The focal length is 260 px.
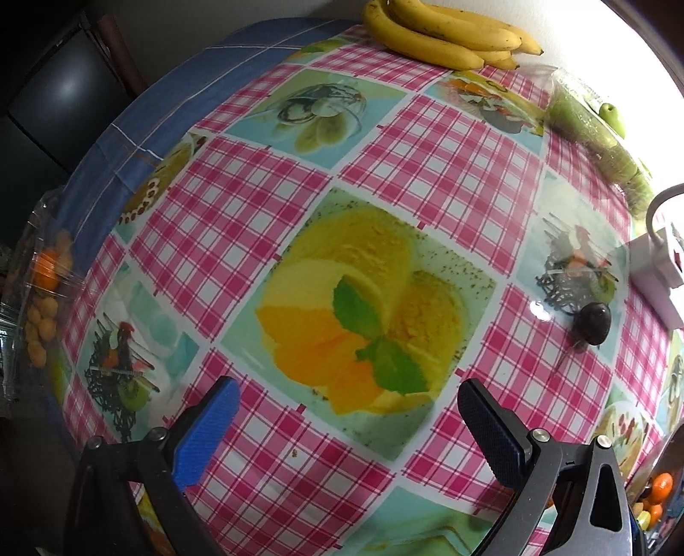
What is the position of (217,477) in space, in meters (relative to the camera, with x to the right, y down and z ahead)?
(-0.074, 0.102, 0.113)

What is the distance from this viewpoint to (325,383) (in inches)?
4.92

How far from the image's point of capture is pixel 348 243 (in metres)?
0.141

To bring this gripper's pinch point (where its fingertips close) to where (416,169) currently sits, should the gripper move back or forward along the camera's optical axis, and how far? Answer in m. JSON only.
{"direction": "forward", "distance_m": 0.019}

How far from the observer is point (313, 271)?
0.138 m

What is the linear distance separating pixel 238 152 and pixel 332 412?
186 mm

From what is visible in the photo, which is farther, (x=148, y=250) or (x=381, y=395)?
(x=148, y=250)

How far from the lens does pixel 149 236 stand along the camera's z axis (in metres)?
0.153

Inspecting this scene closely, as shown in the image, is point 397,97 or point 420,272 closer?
point 420,272

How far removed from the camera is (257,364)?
129mm

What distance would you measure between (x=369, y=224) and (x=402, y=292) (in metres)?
0.042

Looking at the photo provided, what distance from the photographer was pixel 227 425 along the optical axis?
9.3cm

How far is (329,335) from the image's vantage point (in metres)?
0.131

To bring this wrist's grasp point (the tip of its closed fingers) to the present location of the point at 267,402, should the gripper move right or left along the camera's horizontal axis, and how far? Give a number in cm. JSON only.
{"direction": "left", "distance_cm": 4.1}

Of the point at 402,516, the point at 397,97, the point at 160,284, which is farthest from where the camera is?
the point at 397,97

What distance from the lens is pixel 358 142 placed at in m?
0.157

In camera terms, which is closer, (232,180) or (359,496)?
(359,496)

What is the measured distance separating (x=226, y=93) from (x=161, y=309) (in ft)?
0.757

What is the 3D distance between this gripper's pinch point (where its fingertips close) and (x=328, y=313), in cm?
3.0

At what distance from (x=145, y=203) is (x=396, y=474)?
26.3 cm

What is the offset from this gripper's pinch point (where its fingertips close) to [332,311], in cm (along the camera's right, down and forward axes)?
(-0.7, -3.0, 0.3)

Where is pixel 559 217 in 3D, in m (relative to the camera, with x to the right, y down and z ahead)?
(0.157, -0.062, 0.138)

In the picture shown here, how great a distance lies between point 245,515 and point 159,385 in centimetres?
9.5

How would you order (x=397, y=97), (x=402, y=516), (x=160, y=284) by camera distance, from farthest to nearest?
(x=397, y=97) > (x=160, y=284) > (x=402, y=516)

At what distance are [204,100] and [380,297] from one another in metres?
0.282

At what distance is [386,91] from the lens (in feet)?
0.557

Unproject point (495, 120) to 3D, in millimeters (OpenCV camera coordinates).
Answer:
(128, -155, 159)
